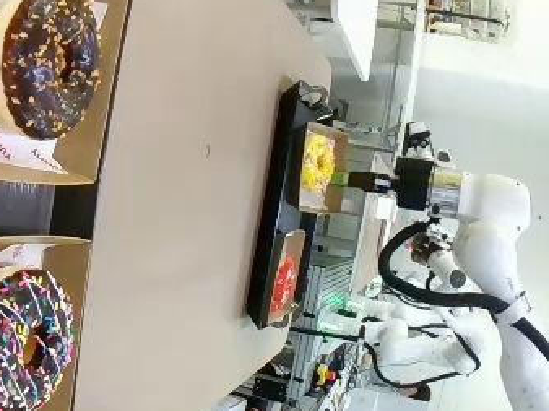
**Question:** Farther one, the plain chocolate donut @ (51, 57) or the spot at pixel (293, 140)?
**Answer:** spot at pixel (293, 140)

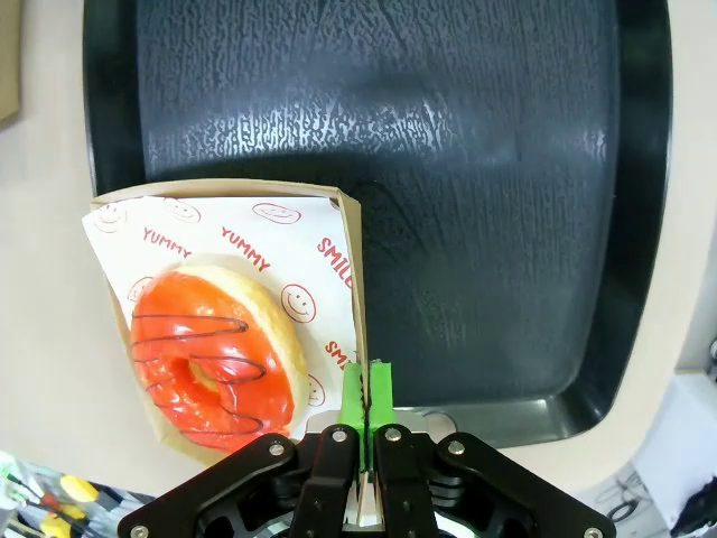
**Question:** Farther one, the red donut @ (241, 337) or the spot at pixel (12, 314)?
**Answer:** spot at pixel (12, 314)

